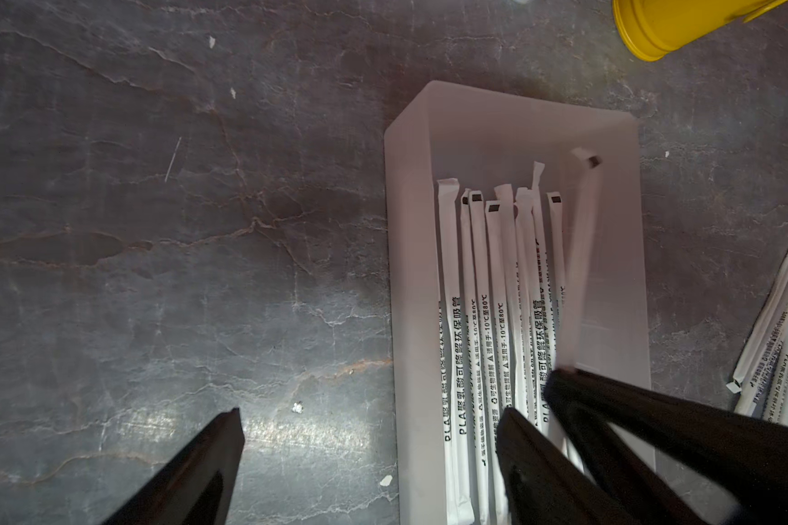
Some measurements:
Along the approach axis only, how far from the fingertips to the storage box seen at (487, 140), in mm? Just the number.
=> 186
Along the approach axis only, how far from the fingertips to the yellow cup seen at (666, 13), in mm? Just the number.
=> 272
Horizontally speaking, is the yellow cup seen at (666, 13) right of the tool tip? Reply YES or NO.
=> YES.
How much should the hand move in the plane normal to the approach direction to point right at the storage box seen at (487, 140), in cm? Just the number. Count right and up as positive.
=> [9.3, 5.2]
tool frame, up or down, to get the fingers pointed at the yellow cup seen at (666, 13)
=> up
